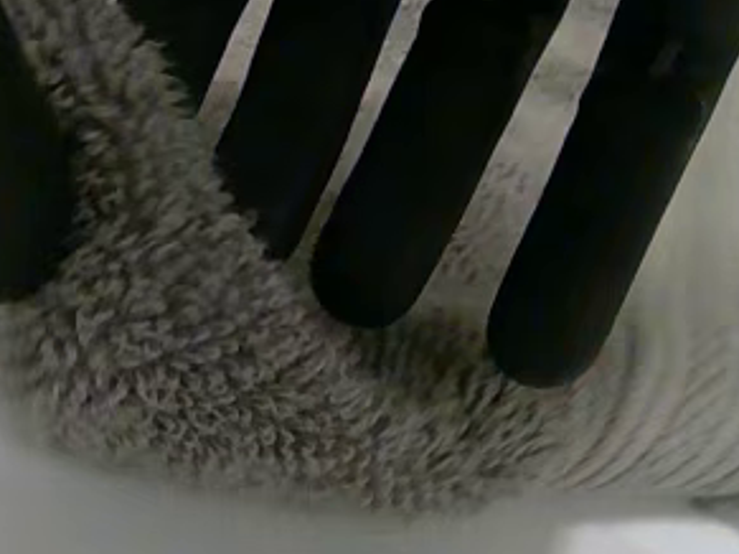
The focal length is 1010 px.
**Question:** How far is the spot at pixel (x=402, y=489) from where the picture was taken?
A) 13cm B) 24cm
**Answer:** A

**Question:** For this photo, is the spot at pixel (x=171, y=468) or the spot at pixel (x=638, y=445) closer to the camera?
A) the spot at pixel (x=171, y=468) B) the spot at pixel (x=638, y=445)
**Answer:** A

**Question:** How far is the spot at pixel (x=392, y=532) located from the spot at pixel (x=171, y=468)? No need to be exact.
**Answer:** 3cm.

**Question:** Is distance camera to the spot at pixel (x=392, y=532) smaller than 8cm?
A) No B) Yes
**Answer:** A

